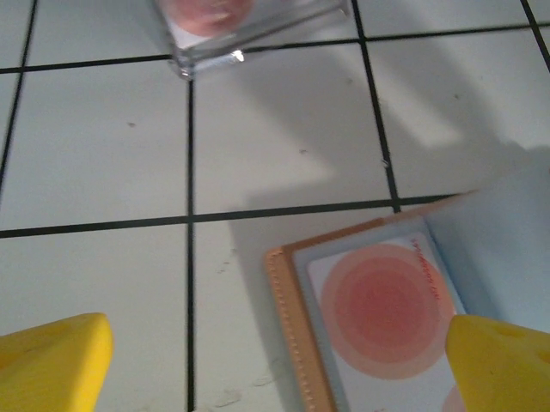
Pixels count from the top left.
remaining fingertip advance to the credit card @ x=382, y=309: 3.9 centimetres
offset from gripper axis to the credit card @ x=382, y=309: Right: 4.4 centimetres, down: 2.8 centimetres
